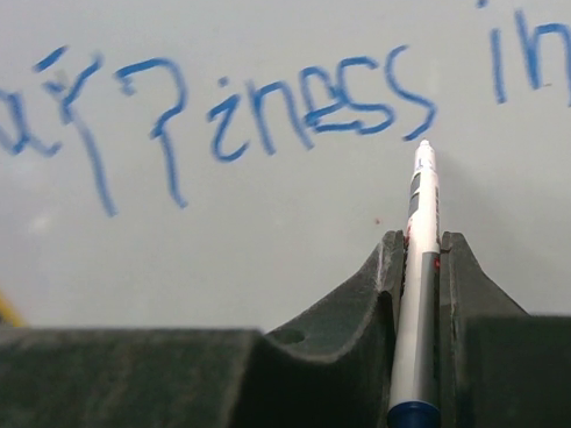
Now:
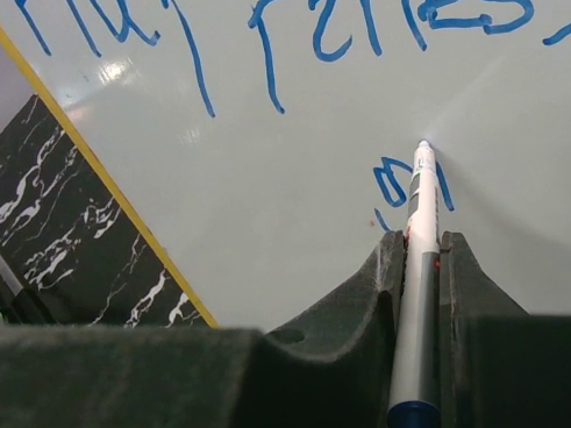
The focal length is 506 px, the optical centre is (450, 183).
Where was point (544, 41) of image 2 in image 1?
[405, 137]
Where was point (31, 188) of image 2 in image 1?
out of view
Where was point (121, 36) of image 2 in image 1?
[15, 150]
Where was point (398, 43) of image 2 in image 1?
[287, 145]
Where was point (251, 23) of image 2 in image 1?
[153, 134]
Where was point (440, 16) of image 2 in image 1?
[321, 123]
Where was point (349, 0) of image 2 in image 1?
[244, 113]
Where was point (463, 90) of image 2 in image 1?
[345, 178]
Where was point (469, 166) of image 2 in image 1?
[355, 238]
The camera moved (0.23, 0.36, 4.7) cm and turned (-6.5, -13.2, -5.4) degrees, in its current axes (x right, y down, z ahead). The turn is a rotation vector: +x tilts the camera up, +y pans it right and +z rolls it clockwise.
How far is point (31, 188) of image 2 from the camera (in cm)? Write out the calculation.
In image 1: out of view, so can't triangulate
Depth by eye ≈ 52.0 cm
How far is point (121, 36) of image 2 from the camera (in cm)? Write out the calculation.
In image 1: (15, 150)
Lens distortion: too large to triangulate
Depth by eye ≈ 20.6 cm
